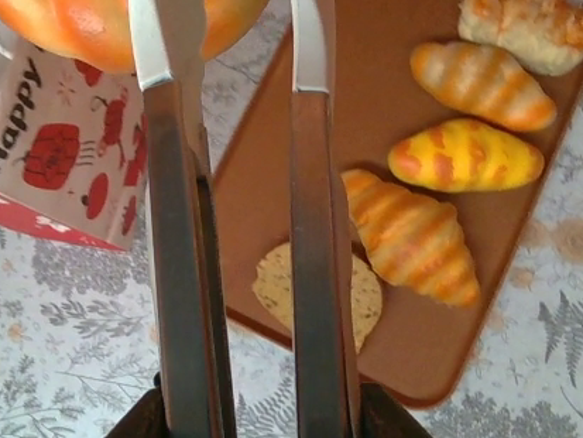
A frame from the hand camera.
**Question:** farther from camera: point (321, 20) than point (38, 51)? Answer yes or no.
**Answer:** no

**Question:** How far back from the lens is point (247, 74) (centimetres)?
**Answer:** approximately 54.7 cm

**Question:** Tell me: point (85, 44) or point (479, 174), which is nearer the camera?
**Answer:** point (85, 44)

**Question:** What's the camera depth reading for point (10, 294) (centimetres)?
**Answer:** approximately 52.1 cm

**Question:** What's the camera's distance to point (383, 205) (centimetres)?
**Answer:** approximately 46.0 cm

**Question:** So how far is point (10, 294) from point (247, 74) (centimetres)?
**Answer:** approximately 32.0 cm

